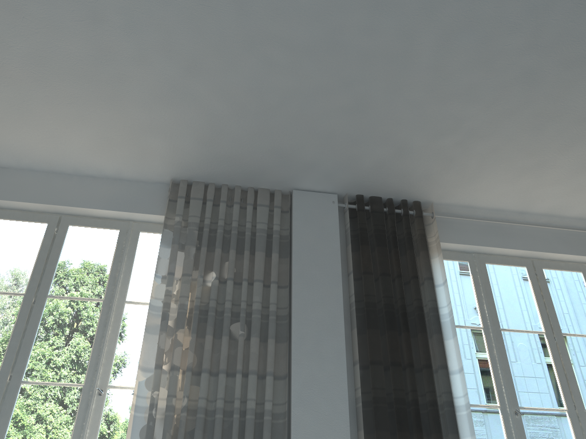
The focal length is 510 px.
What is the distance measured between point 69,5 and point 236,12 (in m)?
0.93

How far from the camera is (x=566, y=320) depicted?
419 cm

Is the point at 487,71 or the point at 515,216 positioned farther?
the point at 515,216

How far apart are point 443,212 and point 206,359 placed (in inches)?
95.5

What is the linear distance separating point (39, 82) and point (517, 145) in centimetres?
335

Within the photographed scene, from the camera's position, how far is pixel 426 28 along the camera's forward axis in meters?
2.94

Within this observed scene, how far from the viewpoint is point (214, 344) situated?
3436 mm

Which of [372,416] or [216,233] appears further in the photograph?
[216,233]

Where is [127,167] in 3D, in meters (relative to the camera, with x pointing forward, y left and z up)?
(3.99, 1.30, 0.46)

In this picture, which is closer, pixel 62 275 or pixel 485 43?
pixel 485 43

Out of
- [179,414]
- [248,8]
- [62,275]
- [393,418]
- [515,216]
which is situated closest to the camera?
[248,8]

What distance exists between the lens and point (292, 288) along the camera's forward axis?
3.69m

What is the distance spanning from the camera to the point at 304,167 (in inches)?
156

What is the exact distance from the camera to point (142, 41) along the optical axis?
3021mm

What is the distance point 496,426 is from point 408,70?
8.32ft

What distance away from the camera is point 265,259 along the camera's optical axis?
388 cm

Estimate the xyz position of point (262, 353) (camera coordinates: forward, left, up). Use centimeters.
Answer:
(347, 21, -87)

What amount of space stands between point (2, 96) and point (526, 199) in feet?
13.3

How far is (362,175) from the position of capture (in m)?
4.04

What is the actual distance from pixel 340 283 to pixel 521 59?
1906mm

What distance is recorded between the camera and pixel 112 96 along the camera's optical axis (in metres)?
3.38

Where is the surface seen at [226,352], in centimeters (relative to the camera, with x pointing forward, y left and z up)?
(337, 44, -84)

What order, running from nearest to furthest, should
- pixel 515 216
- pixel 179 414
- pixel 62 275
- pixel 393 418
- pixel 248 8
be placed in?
pixel 248 8, pixel 179 414, pixel 393 418, pixel 62 275, pixel 515 216
